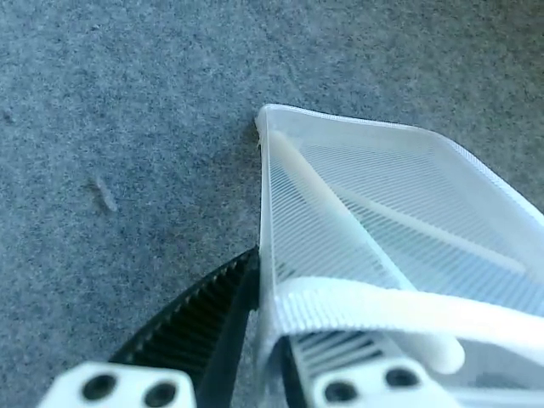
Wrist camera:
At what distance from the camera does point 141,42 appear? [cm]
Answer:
27.3 cm
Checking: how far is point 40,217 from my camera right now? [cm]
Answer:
24.2 cm
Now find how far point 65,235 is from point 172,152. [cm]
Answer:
8.5 cm
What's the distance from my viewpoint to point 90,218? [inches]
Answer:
9.7 in
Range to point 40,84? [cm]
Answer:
25.7 cm
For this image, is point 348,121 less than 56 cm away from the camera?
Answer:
Yes
